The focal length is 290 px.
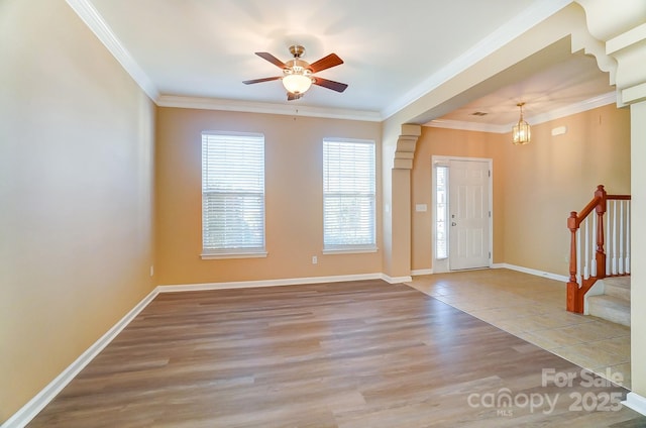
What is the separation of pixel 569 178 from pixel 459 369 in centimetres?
430

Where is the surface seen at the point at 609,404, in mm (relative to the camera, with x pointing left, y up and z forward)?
(-1833, -1219, 1844)

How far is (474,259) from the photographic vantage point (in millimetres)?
5727

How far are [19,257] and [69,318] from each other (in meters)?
0.70

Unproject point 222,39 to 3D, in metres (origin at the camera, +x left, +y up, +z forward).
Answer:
(0.97, 1.68, 2.78)

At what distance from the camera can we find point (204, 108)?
4.38 metres

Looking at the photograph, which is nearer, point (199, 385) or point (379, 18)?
point (199, 385)

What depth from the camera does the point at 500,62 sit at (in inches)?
105

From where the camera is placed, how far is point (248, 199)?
457cm

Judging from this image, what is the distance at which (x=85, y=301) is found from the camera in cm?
233

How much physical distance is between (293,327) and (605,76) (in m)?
4.76

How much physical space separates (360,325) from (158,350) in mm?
1938

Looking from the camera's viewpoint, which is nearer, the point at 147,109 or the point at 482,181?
the point at 147,109

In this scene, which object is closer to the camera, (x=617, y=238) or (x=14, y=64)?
(x=14, y=64)

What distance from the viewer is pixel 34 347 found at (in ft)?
5.86

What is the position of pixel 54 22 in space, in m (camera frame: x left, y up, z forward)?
(1.84, 1.31, 1.97)

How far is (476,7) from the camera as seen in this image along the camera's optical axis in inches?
91.8

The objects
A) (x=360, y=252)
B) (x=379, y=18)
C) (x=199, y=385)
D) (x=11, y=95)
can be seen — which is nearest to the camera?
(x=11, y=95)

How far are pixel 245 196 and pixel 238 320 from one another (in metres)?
1.99

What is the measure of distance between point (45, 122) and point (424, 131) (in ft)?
16.9

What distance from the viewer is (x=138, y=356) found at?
246 centimetres

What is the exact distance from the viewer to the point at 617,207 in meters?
3.87

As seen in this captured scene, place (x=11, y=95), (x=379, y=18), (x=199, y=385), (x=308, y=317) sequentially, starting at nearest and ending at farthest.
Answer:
(x=11, y=95) → (x=199, y=385) → (x=379, y=18) → (x=308, y=317)
